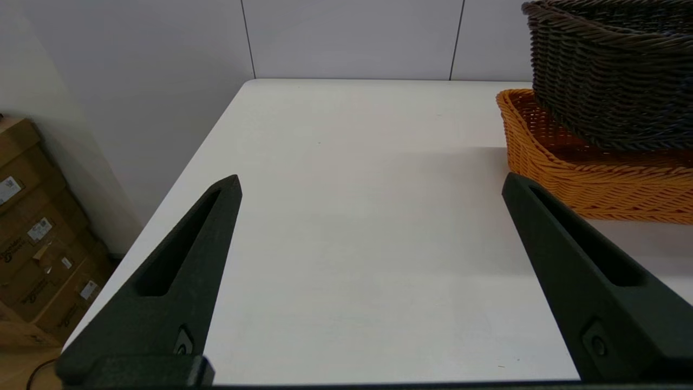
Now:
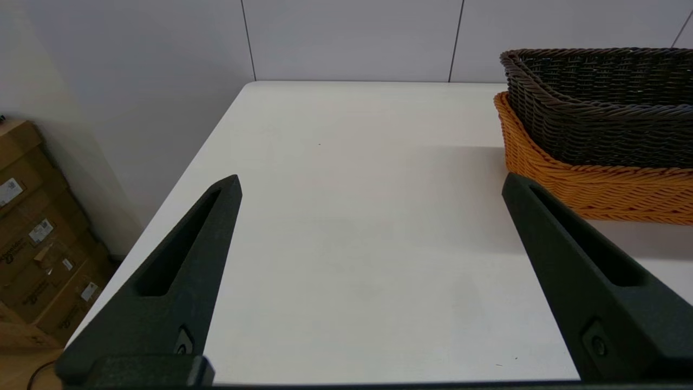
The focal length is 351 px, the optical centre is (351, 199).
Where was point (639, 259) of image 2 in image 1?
[638, 259]
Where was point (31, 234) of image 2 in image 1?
[30, 232]
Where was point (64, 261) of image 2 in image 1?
[63, 259]
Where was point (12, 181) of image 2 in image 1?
[10, 179]
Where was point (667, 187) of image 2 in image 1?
[671, 187]
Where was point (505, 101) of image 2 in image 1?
[508, 99]
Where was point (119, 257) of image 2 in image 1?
[118, 255]
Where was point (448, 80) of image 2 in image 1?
[449, 78]
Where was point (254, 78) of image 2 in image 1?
[254, 75]
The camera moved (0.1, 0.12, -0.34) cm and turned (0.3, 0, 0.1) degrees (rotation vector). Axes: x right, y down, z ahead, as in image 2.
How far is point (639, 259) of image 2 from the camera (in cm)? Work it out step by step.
In image 1: (638, 259)
Lens distortion: small
Without the rotation = (638, 259) rotated by (-0.3, 0, -0.1) degrees = (638, 260)
Disparity in x = 638 − 639 = -1 px, too small to triangulate
Depth ≈ 35.7 cm
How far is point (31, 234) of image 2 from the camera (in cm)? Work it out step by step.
In image 1: (30, 232)
Lens distortion: small
Without the rotation = (30, 232) rotated by (-0.3, 0, -0.1) degrees = (30, 234)
Disparity in x = 30 − 31 = -1 px, too small to triangulate
Depth ≈ 85.3 cm
